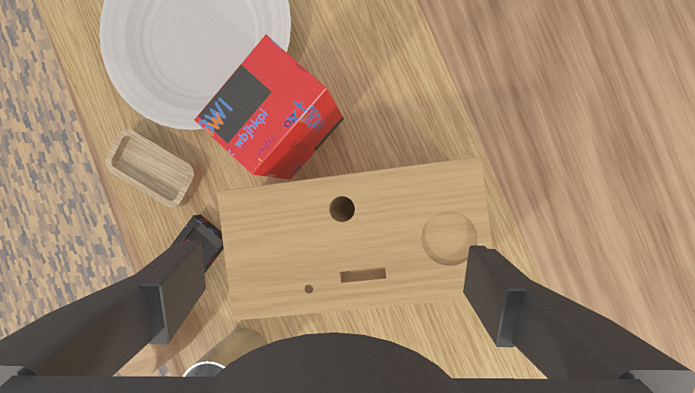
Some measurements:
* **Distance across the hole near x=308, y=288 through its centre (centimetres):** 0.6
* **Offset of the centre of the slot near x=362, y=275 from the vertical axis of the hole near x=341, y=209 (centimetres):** 4.5
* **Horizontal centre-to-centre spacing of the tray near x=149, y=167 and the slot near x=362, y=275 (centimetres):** 20.8
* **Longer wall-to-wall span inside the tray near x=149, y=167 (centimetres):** 7.0
